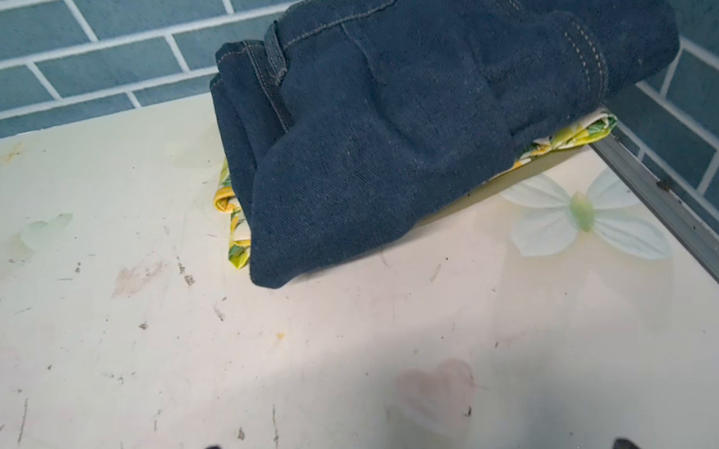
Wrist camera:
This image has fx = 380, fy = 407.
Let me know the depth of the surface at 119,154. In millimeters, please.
356 mm.

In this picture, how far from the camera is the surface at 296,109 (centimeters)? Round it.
24 cm.

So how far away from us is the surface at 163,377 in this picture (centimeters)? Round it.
20 cm.

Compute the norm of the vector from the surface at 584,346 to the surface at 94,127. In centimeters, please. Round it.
44 cm.

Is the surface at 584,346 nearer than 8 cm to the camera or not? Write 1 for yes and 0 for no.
0

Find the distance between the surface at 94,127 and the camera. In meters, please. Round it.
0.40 m.

